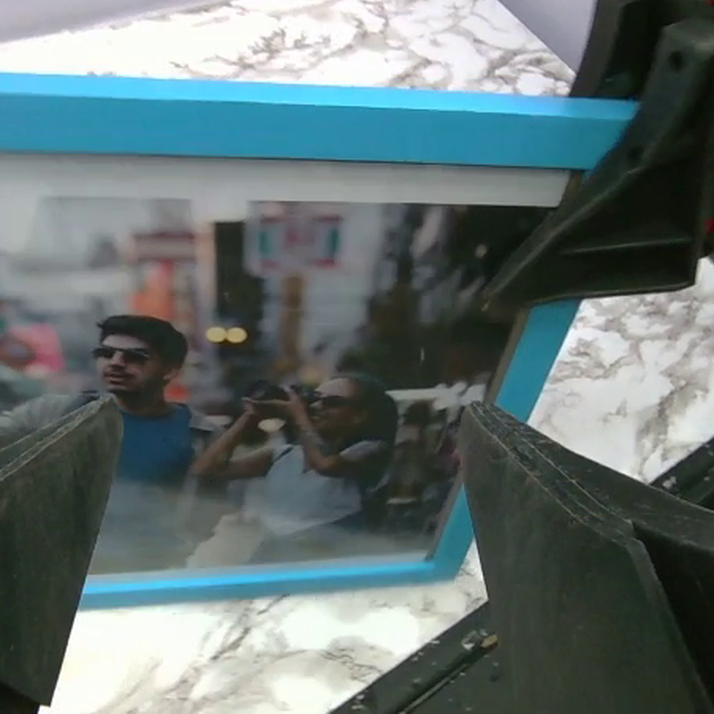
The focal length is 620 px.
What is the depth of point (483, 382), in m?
0.308
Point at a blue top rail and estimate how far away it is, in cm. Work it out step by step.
Location: (203, 114)
Endpoints: (220, 155), (223, 83)
Size in the image = √((223 − 220)² + (155 − 83)²) = 72 px
Actual size ≈ 2.3 cm
Distance = focal length × actual size ÷ size in the image = 620 × 2.3 ÷ 72 = 19.8 cm
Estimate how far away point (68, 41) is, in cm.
68.0
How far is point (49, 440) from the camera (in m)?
0.114
